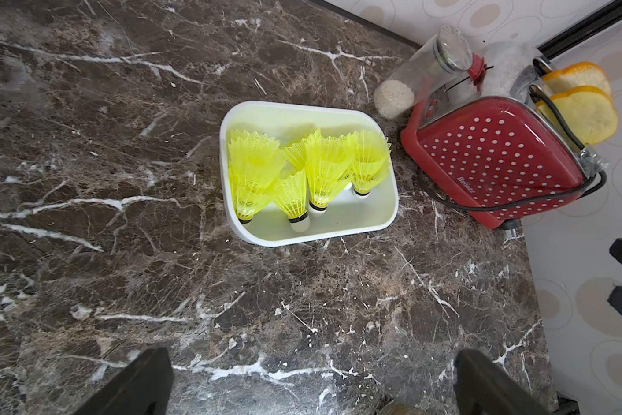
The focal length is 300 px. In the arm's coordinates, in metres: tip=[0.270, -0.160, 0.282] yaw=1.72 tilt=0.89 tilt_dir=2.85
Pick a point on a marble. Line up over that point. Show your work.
Marble: at (82, 48)
Spot straight below the gripper: (195, 316)
Gap right in the picture ≈ -0.152 m
Gap up in the picture ≈ 0.271 m
Picture right, in the arm's axes = (cos(yaw), sin(yaw)) = (cos(1.72), sin(1.72)) = (-0.149, 0.989)
Picture up, in the arm's axes = (-sin(yaw), cos(yaw)) = (-0.989, -0.149)
Move = gap right · picture right + gap up · picture up = -0.152 · (-0.149, 0.989) + 0.271 · (-0.989, -0.149) = (-0.245, -0.191) m
Target = tip + move = (0.270, -0.160) + (-0.245, -0.191) = (0.025, -0.351) m
Length of the move = √((-0.245)² + (-0.191)²) = 0.311 m
Lined up before the move (within 0.02 m)? 0.311 ≥ 0.02, so no
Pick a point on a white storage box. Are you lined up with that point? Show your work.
White storage box: at (287, 122)
Spot straight below the gripper: (195, 316)
Gap right in the picture ≈ 0.087 m
Gap up in the picture ≈ 0.228 m
Picture right, in the arm's axes = (cos(yaw), sin(yaw)) = (cos(1.72), sin(1.72)) = (-0.149, 0.989)
Picture up, in the arm's axes = (-sin(yaw), cos(yaw)) = (-0.989, -0.149)
Move = gap right · picture right + gap up · picture up = 0.087 · (-0.149, 0.989) + 0.228 · (-0.989, -0.149) = (-0.238, 0.052) m
Target = tip + move = (0.270, -0.160) + (-0.238, 0.052) = (0.032, -0.108) m
Length of the move = √((-0.238)² + 0.052²) = 0.244 m
Lined up (within 0.02 m)? 0.244 ≥ 0.02, so no
